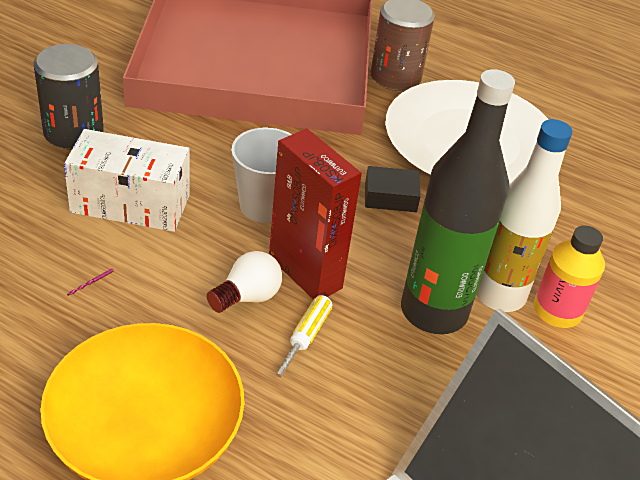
In the actual world, the bottle at pixel column 460, row 216 is how far from the can at pixel column 401, row 44?
A) 0.28 m
B) 0.45 m

B)

If you stretched a string from the surface at column 180, row 75 straight to the surface at column 170, row 396, how long would it be?
A) 0.54 m
B) 1.25 m
C) 1.90 m
D) 0.82 m

A)

Could you work out the distance between the surface at column 510, row 275 and the surface at column 619, row 451?
A) 0.20 m
B) 0.29 m
C) 0.13 m
D) 0.44 m

B)

